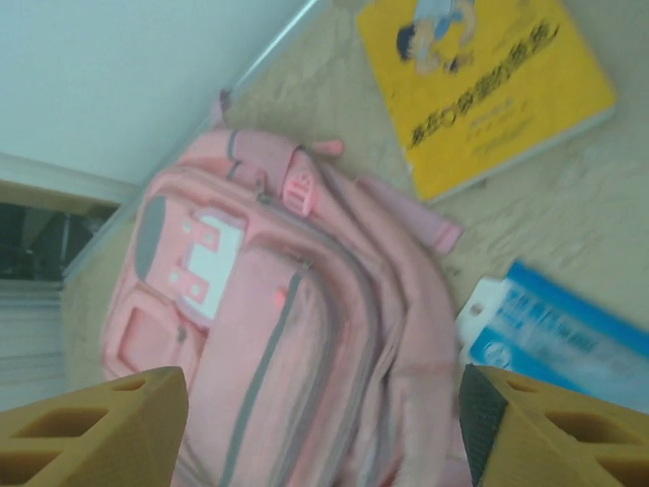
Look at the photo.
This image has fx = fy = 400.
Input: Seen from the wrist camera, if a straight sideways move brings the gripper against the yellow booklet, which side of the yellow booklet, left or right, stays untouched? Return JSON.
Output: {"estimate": "right"}
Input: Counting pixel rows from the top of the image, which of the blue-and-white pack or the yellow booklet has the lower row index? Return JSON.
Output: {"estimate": "the yellow booklet"}
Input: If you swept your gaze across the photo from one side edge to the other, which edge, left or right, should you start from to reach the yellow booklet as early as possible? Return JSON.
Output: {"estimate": "right"}
